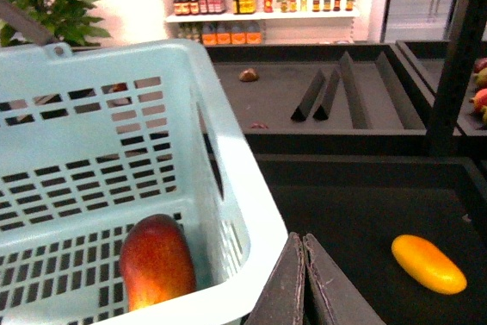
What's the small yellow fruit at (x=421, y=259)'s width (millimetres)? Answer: 64
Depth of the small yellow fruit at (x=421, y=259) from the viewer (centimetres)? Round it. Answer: 57
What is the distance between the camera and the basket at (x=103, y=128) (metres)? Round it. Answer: 0.36
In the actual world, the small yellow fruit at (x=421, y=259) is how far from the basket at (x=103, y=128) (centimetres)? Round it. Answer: 51
